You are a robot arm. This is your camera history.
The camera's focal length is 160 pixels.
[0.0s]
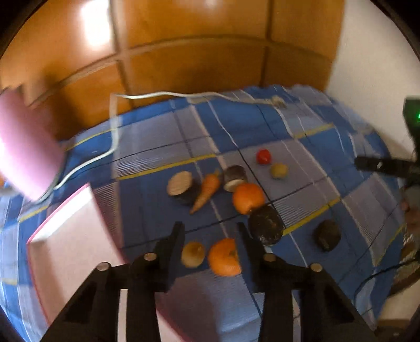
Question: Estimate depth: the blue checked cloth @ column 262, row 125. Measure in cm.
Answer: 30.7 cm

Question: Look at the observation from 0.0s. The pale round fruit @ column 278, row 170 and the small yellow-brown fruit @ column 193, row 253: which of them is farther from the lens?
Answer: the pale round fruit

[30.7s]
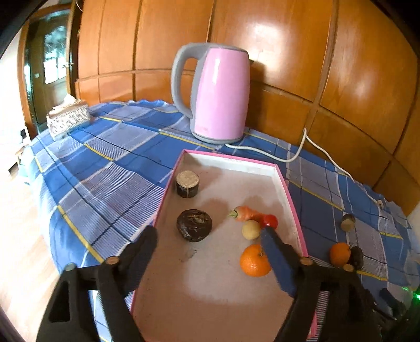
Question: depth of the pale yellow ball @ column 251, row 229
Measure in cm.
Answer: 19.5 cm

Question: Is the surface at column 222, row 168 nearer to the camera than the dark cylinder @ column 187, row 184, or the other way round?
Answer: the dark cylinder @ column 187, row 184

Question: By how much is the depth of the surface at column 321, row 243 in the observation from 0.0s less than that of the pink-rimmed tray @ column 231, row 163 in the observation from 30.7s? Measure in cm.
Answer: 14.4 cm

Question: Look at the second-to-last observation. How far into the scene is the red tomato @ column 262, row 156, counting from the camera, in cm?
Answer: 23.9 cm

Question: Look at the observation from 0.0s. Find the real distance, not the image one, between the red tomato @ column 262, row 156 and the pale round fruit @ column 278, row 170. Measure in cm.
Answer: 3.3 cm

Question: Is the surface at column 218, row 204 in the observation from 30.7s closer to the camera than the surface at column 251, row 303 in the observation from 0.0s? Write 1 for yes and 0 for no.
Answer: 0

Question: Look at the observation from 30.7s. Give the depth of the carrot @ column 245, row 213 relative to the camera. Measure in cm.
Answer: 21.8 cm

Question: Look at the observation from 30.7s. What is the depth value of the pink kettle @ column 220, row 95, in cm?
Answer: 31.4 cm

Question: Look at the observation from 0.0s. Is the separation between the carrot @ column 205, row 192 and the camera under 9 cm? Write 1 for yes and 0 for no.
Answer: 0

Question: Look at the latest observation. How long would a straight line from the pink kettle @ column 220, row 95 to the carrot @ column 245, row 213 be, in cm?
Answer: 25.3 cm

